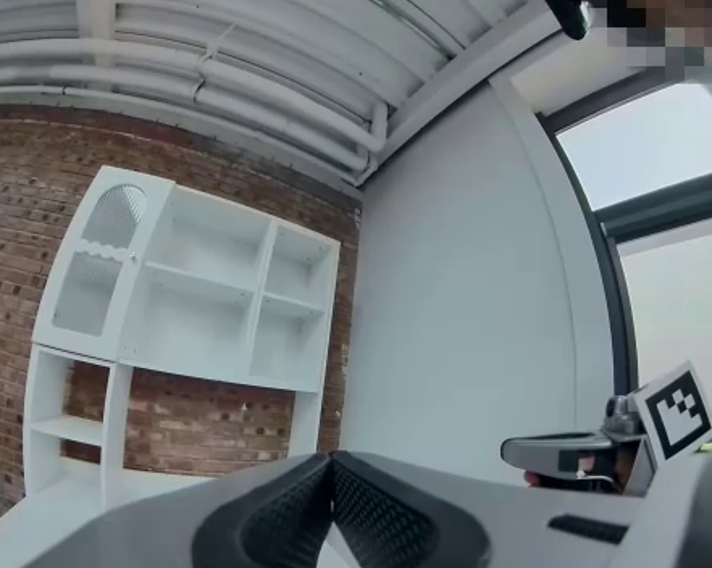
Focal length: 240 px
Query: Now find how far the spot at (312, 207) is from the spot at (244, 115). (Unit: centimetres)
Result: 62.8cm.
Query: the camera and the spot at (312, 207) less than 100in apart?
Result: Yep.
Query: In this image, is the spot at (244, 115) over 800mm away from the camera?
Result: Yep.
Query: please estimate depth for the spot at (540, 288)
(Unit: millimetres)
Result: 628mm.
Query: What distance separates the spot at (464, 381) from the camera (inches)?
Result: 28.4in.
